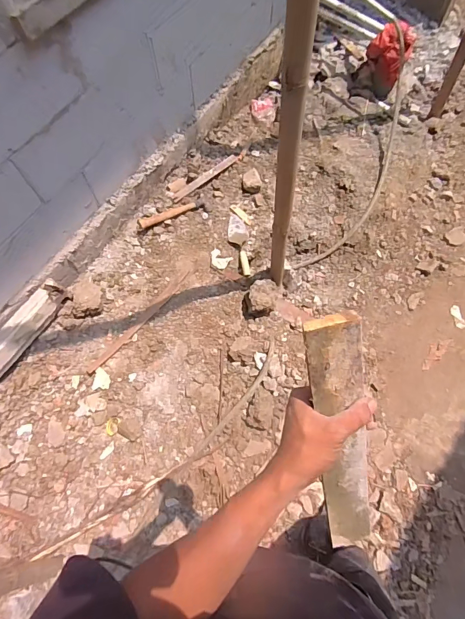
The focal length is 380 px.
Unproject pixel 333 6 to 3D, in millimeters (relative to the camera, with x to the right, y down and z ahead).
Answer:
(485, -1455, 1819)

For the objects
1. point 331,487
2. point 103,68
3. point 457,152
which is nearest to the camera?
point 331,487

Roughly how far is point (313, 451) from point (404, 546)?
1128 mm

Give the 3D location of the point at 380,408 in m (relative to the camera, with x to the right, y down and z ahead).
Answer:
(0.548, 0.370, 1.409)

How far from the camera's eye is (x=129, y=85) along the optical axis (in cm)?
120.8

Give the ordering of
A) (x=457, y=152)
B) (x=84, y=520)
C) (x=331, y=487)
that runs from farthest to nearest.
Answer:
(x=457, y=152)
(x=84, y=520)
(x=331, y=487)

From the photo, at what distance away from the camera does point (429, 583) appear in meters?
1.156

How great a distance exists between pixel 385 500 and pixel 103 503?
942mm

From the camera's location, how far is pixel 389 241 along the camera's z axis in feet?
5.468

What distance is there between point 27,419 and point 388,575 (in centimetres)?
129.0

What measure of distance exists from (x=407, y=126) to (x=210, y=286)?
1.270 metres

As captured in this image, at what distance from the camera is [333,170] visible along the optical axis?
169.1 cm

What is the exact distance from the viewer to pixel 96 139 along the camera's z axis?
120.7 cm

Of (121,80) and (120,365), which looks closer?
(121,80)

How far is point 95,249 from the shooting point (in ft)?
4.841

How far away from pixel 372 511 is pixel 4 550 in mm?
1217

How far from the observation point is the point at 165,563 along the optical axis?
38.2cm

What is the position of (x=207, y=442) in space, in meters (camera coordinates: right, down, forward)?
(-0.088, 0.464, 1.324)

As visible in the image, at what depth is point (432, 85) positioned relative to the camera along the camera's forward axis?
6.792 feet

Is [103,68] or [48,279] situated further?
[48,279]

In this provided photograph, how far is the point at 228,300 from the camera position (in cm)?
151.2

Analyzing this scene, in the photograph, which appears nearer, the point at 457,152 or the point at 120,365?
the point at 120,365

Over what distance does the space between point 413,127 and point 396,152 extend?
0.664ft
